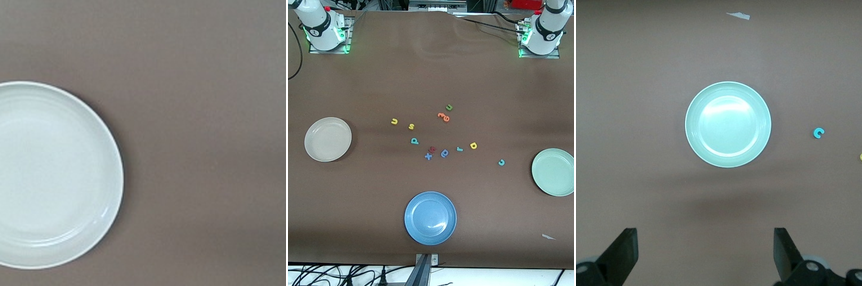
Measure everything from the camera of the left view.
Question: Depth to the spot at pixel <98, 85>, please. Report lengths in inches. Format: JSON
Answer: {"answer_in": 20.0}

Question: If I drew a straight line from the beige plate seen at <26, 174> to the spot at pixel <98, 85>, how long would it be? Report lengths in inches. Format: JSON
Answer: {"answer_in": 4.7}

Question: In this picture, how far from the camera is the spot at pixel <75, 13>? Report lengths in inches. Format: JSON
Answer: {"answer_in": 19.4}

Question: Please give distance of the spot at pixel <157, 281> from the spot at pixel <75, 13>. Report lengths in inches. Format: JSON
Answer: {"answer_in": 11.9}

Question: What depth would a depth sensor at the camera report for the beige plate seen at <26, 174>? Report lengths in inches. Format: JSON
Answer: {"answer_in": 20.5}

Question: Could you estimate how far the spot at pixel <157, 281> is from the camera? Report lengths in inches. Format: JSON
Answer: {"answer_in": 21.9}

